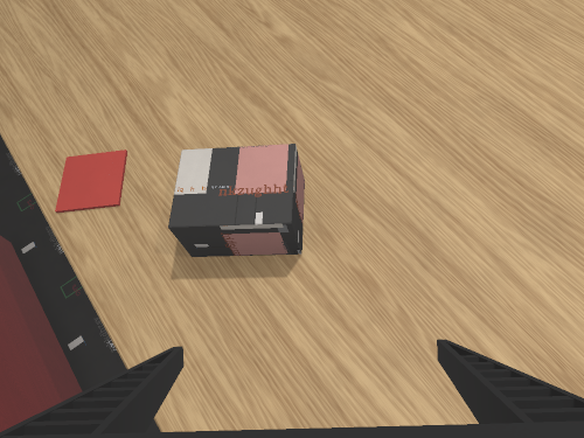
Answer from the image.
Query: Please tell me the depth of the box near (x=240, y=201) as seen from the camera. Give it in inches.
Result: 17.4in
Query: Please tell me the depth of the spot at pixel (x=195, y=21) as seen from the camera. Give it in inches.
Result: 25.9in
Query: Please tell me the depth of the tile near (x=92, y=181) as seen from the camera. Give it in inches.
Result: 21.9in
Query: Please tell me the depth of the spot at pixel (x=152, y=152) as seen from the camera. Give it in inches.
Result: 22.3in
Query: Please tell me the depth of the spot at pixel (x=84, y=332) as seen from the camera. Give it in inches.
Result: 55.0in
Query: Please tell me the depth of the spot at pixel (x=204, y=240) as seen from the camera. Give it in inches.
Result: 18.2in
